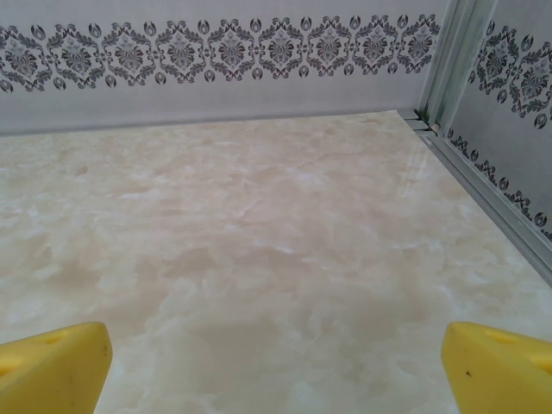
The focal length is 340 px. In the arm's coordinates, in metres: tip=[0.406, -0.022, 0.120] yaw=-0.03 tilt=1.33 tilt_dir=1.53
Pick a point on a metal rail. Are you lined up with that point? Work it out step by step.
Metal rail: pixel (483, 189)
Spot straight below the gripper: below the picture
Gap right in the picture ~ 0.215 m
Gap up in the picture ~ 0.225 m
Picture right, in the arm's axes = (cos(yaw), sin(yaw)) = (cos(-0.03), sin(-0.03)) = (1.000, -0.030)
Picture up, in the arm's axes = (-sin(yaw), cos(yaw)) = (0.030, 1.000)
Move = gap right * picture right + gap up * picture up = 0.215 * (1.000, -0.030) + 0.225 * (0.030, 1.000) = (0.222, 0.219) m
New position = tip + move = (0.406, -0.022) + (0.222, 0.219) = (0.628, 0.197) m
Length of the move = sqrt(0.222**2 + 0.219**2) = 0.312 m
Lined up (within 0.02 m)? 0.312 >= 0.02, so no
